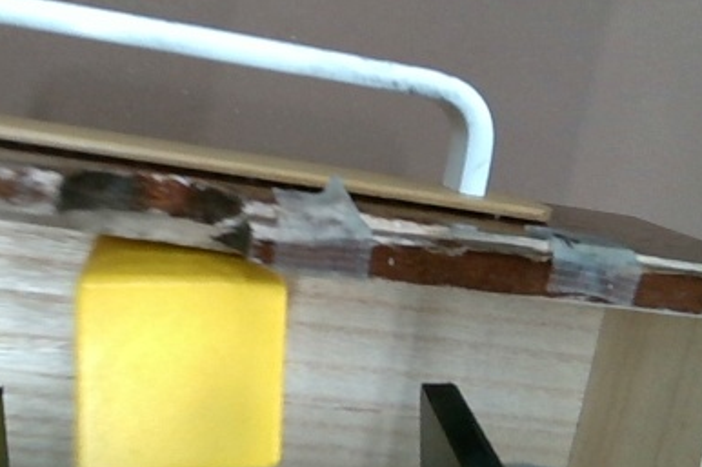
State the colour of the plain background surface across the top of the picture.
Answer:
Greyish brown
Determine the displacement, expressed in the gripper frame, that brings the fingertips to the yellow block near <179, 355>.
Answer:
Left 0.007 m, then up 0.014 m, then back 0.007 m
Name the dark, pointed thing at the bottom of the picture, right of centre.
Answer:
A gripper finger
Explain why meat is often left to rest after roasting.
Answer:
Resting helps the meat hold on to its juices when it is cut.
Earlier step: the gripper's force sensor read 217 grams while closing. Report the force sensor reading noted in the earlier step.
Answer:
217 grams
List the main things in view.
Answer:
A yellow block-like object, a white bent bar, a worn brown board edge with clear tape on it, pale wooden surfaces and a dark gripper finger.
